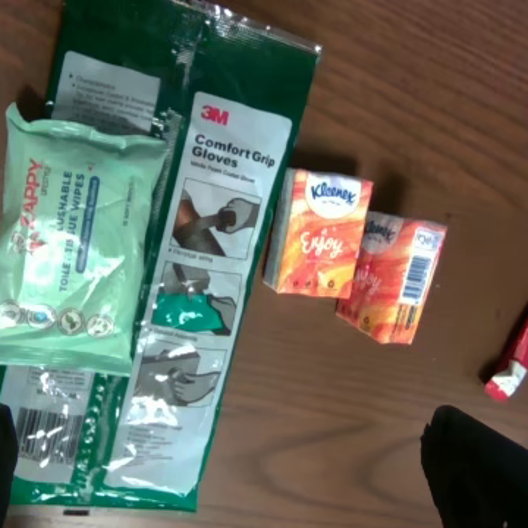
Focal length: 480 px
For a narrow frame that holds only half the photo, left or right, which half should go in so the green glove pack at pixel 181,74 is excluded?
Right
If a strip of tape covers one side edge of the picture far enough to hide the green glove pack at pixel 181,74 but not the barcode at pixel 47,430, which edge is it on: right or left?
Right
